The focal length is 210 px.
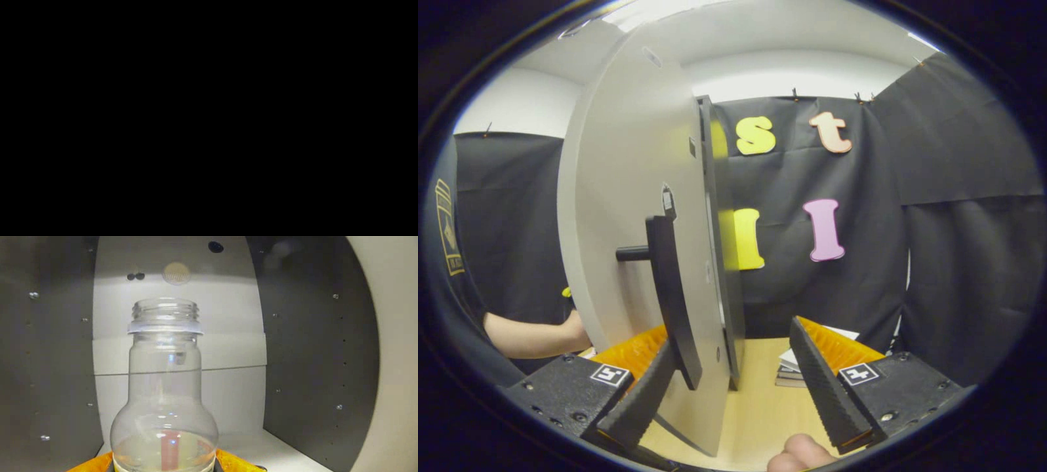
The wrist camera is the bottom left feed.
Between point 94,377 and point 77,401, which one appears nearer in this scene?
point 77,401

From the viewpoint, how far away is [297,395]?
0.289m

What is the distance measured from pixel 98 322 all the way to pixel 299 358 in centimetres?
34.7

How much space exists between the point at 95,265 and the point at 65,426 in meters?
0.341

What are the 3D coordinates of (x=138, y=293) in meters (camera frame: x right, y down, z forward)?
(-0.123, -0.126, 0.337)

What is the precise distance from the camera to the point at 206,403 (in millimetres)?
353

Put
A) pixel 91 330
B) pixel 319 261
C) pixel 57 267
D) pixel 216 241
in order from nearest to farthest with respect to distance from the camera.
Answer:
pixel 57 267 → pixel 319 261 → pixel 91 330 → pixel 216 241

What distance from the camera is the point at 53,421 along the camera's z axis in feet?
0.535

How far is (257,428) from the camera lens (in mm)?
378

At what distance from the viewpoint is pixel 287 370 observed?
1.052 feet

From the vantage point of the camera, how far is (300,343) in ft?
0.938

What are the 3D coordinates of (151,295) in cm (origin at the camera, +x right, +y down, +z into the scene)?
(-10.1, -12.1, 34.1)

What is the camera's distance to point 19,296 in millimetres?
111

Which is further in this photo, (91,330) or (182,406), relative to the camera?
(91,330)

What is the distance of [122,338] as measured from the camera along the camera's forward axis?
0.325m

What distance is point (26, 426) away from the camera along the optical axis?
0.369 feet

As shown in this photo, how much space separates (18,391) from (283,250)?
41.3 cm

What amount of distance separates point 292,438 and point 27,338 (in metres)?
0.390

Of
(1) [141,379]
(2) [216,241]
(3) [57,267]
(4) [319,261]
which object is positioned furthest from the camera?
(2) [216,241]

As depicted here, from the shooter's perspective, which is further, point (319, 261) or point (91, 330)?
point (91, 330)

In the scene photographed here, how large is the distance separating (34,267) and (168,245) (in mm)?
291

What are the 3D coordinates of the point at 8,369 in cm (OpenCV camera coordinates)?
(-15.8, 1.3, 10.1)

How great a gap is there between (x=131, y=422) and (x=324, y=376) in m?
0.242
